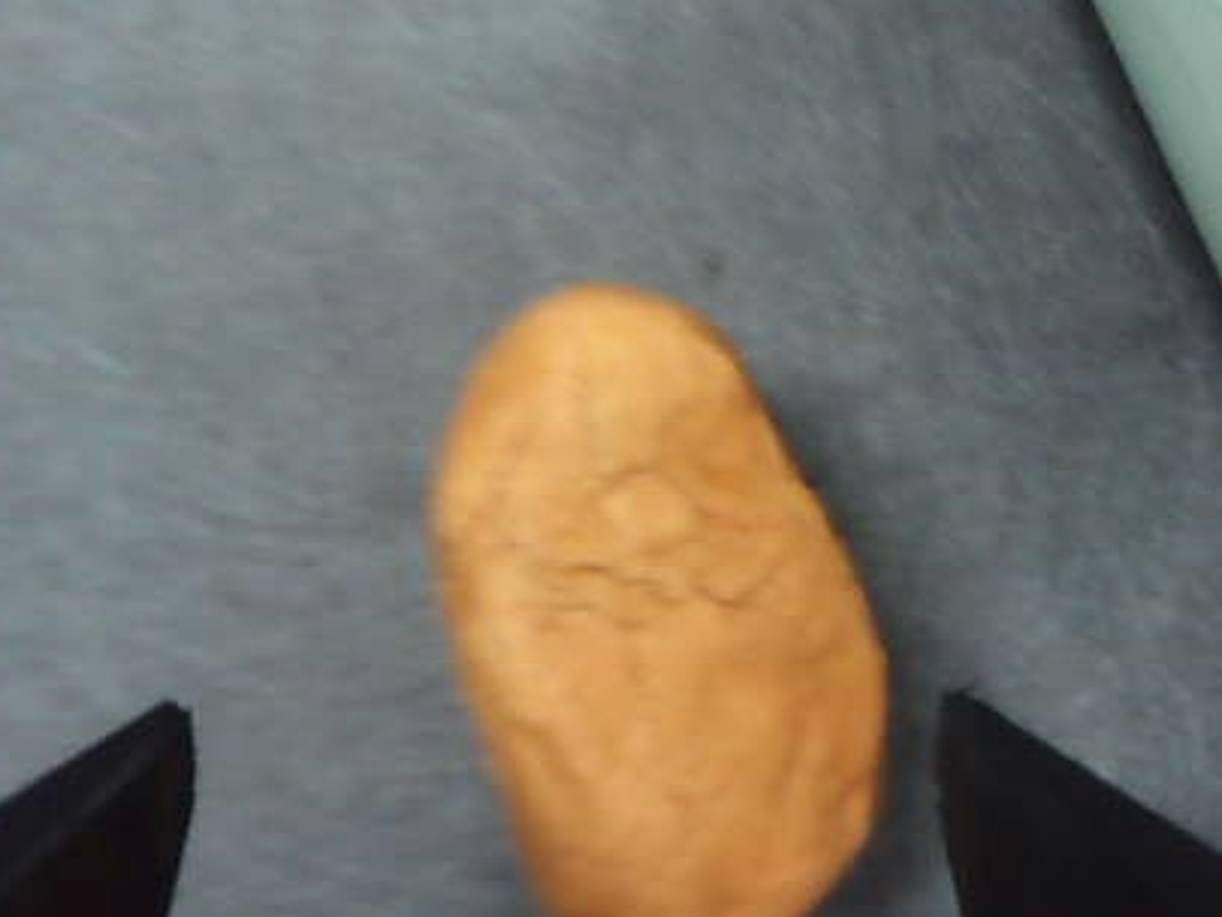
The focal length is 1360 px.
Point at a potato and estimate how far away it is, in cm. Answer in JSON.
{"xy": [662, 628], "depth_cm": 16.0}
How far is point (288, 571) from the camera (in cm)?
20.7
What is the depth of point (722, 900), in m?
0.153
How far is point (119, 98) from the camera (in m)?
0.233
